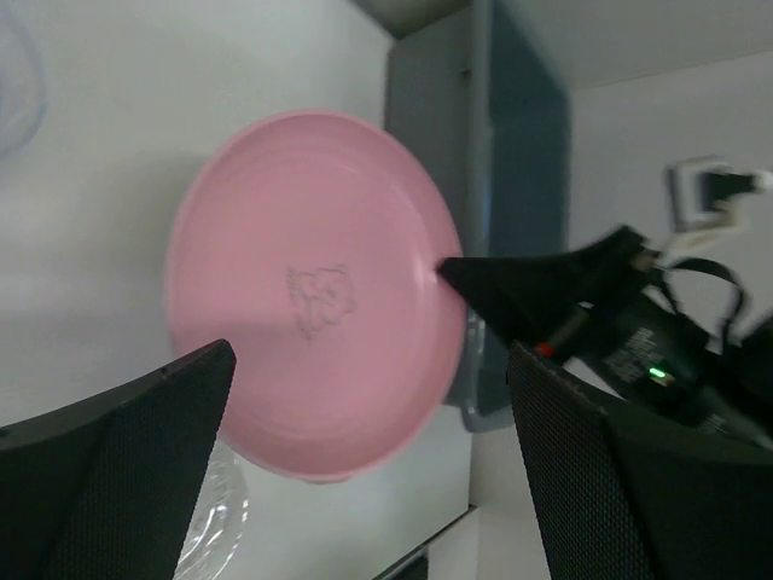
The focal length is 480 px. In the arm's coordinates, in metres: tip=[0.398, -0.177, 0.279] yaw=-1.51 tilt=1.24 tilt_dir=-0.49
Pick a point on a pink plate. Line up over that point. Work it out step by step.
Pink plate: at (312, 235)
Spot straight below the gripper: (31, 331)
Offset right in the image ≈ 0.077 m
Offset up in the image ≈ 0.056 m
Image right, in the arm's axes = (cos(yaw), sin(yaw)) = (cos(-1.51), sin(-1.51)) = (0.061, -0.998)
Image up, in the arm's axes = (-sin(yaw), cos(yaw)) = (0.998, 0.061)
Move = offset right * image right + offset up * image up = 0.077 * (0.061, -0.998) + 0.056 * (0.998, 0.061) = (0.061, -0.073) m
New position = tip + move = (0.398, -0.177) + (0.061, -0.073) = (0.459, -0.250) m
Distance to move = sqrt(0.061^2 + (-0.073)^2) = 0.095 m
Already lined up (within 0.02 m)? 0.095 >= 0.02, so no
